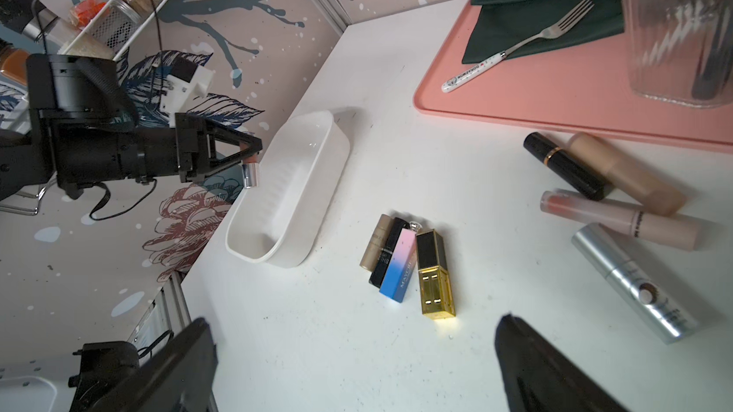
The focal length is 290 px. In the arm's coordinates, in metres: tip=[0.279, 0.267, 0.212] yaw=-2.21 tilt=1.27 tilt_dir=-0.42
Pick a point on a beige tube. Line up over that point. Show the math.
Beige tube: pixel (659, 196)
Going straight down, the gripper lands at: (513, 398)
Gap right in the picture ≈ 0.141 m
Gap up in the picture ≈ 0.102 m
Picture right, in the arm's axes = (cos(yaw), sin(yaw)) = (cos(-2.21), sin(-2.21)) = (-0.597, -0.803)
Picture up, in the arm's axes = (-sin(yaw), cos(yaw)) = (0.803, -0.597)
Move = gap right × picture right + gap up × picture up = 0.141 × (-0.597, -0.803) + 0.102 × (0.803, -0.597) = (-0.002, -0.174) m
Goal = tip + move = (0.279, 0.267) + (-0.002, -0.174) = (0.277, 0.093) m
Distance to move = √((-0.002)² + (-0.174)²) = 0.174 m
Lined up before moving (within 0.02 m)? 0.174 ≥ 0.02, so no
